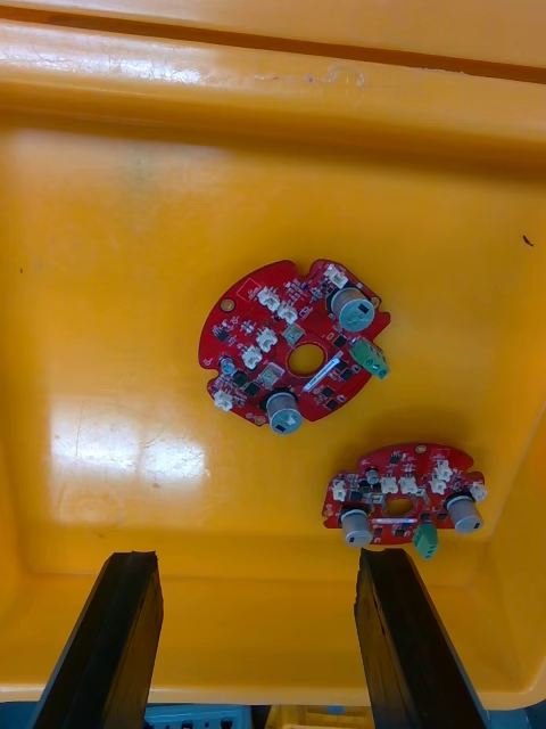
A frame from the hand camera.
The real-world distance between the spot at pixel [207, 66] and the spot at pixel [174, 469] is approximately 8.0 inches.
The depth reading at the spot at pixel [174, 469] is 10.1 inches.
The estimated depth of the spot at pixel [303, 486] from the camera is 10.5 inches.
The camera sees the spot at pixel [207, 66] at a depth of 4.8 inches.
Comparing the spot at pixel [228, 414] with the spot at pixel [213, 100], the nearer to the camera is the spot at pixel [213, 100].
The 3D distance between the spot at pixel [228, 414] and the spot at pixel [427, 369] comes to 4.3 inches.
